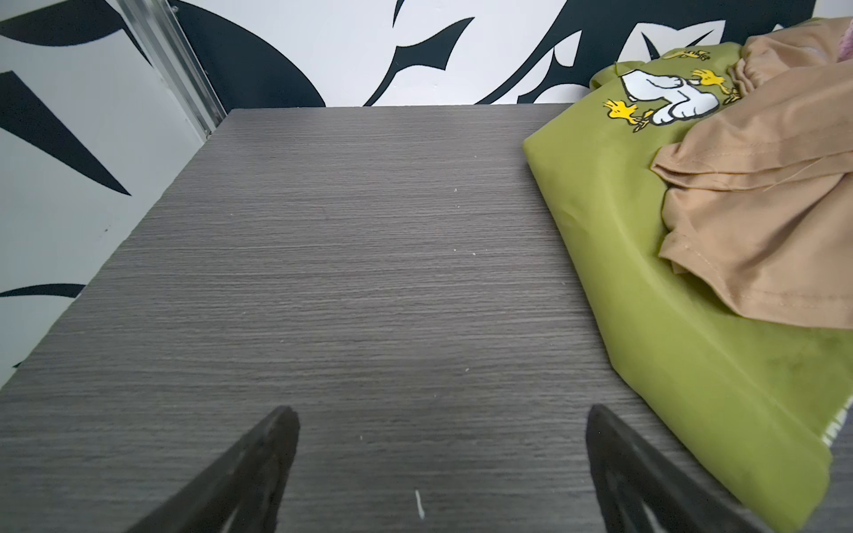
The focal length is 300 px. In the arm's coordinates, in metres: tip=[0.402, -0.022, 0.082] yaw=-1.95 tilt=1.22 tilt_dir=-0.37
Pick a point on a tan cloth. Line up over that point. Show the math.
Tan cloth: pixel (759, 198)
Spot straight below the gripper: (437, 472)
Offset right in the image ≈ 0.214 m
Offset up in the image ≈ 0.131 m
Image right, in the arm's axes = (cos(yaw), sin(yaw)) = (cos(-1.95), sin(-1.95)) = (-0.370, -0.929)
Image up, in the arm's axes = (-sin(yaw), cos(yaw)) = (0.929, -0.370)
Move = offset right × image right + offset up × image up = 0.214 × (-0.370, -0.929) + 0.131 × (0.929, -0.370) = (0.043, -0.247) m
Target = tip + move = (0.402, -0.022) + (0.043, -0.247) = (0.445, -0.269) m
Distance to move = √(0.043² + (-0.247)²) = 0.251 m
Lined up before the move (within 0.02 m)? 0.251 ≥ 0.02, so no
